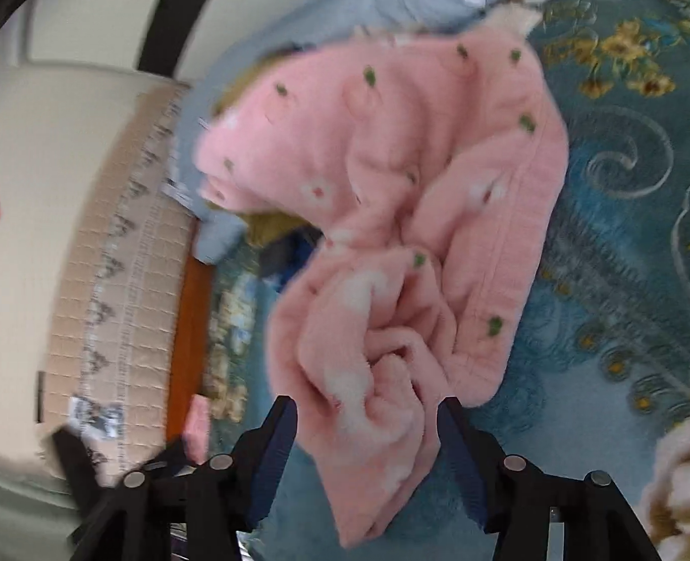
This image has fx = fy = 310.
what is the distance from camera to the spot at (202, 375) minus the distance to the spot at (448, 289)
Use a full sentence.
Along the optical axis, the spot at (202, 375) is offset behind the spot at (448, 289) by 75.8 centimeters.
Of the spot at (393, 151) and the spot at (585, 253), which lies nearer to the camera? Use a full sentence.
In this photo, of the spot at (393, 151) and the spot at (585, 253), the one closer to the camera is the spot at (585, 253).
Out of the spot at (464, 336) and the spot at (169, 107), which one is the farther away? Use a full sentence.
Comparing how far the spot at (464, 336) and the spot at (169, 107) are from the camera, the farther is the spot at (169, 107).
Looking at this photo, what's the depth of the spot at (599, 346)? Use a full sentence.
From the look of it, the spot at (599, 346) is 13.6 centimeters from the camera.
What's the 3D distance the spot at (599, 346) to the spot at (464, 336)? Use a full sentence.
The segment joining the spot at (599, 346) and the spot at (464, 336) has a length of 9.2 centimeters.
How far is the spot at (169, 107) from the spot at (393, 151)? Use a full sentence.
The actual distance between the spot at (169, 107) and the spot at (393, 151) is close to 151.9 centimeters.
